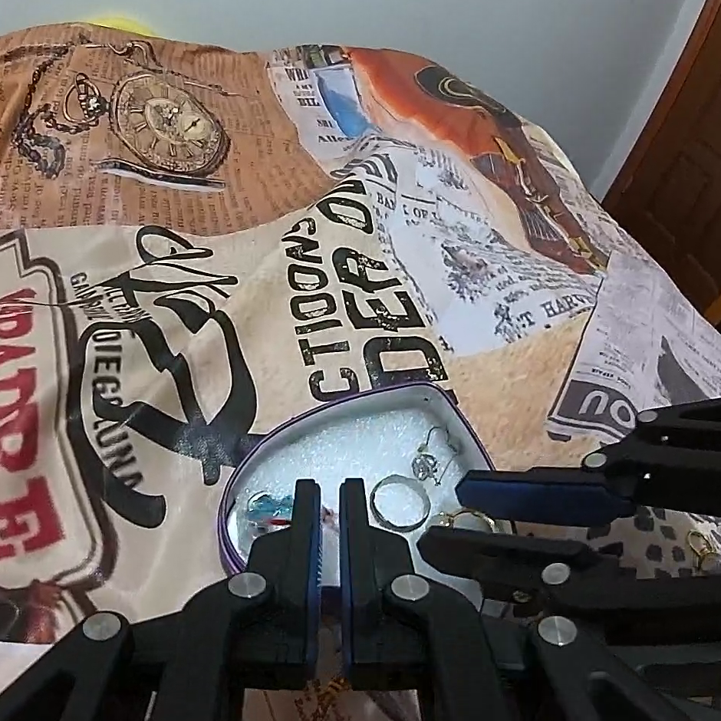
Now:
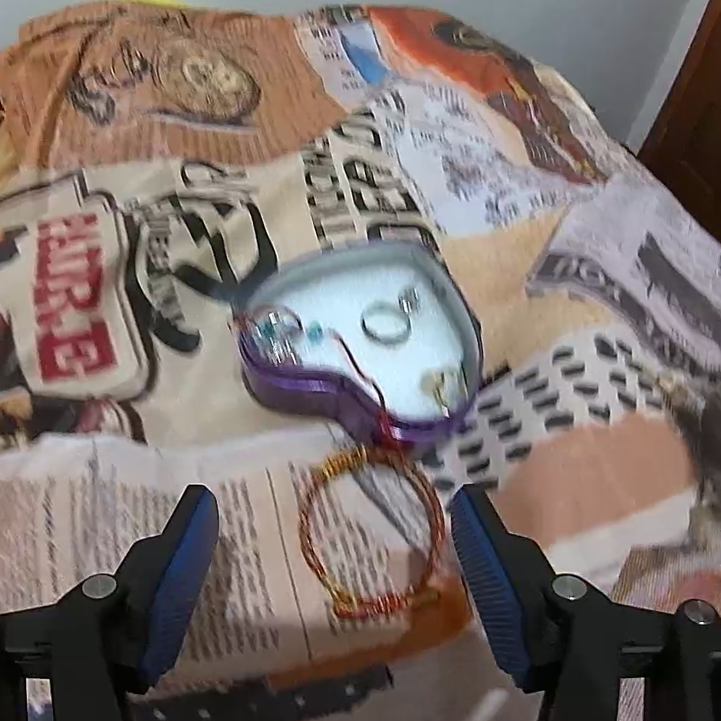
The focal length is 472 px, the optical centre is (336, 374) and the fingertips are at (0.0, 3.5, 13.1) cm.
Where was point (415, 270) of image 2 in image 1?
[427, 418]
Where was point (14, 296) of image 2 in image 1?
out of view
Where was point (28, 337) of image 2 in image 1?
out of view
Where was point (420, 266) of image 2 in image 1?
[433, 412]
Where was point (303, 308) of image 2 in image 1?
[295, 482]
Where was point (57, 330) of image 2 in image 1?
out of view
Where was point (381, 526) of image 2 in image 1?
out of view
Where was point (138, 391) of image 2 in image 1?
[92, 575]
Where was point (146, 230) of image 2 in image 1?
[91, 347]
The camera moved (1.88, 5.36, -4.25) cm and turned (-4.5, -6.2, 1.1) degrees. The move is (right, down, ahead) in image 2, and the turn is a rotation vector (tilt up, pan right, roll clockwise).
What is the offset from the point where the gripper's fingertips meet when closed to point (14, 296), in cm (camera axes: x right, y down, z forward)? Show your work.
Match in image 1: out of view, so can't triangulate
Estimated depth ≈ 18.7 cm
Right of the camera ≈ -15.5 cm
Down from the camera ≈ -3.8 cm
From the fingertips = (right, down, depth) - fingertips = (-15.5, -3.8, 18.7) - (0.0, 3.5, 13.1) = (-15.5, -7.3, 5.6) cm
Would the fingertips close on that exact spot? no
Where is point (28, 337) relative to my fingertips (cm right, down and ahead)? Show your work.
Match in image 1: out of view, so can't triangulate
Estimated depth ≈ 17.7 cm
Right of the camera ≈ -13.7 cm
Down from the camera ≈ -1.7 cm
From the fingertips = (right, down, depth) - fingertips = (-13.7, -1.7, 17.7) - (0.0, 3.5, 13.1) = (-13.7, -5.2, 4.6) cm
Would the fingertips close on that exact spot? no
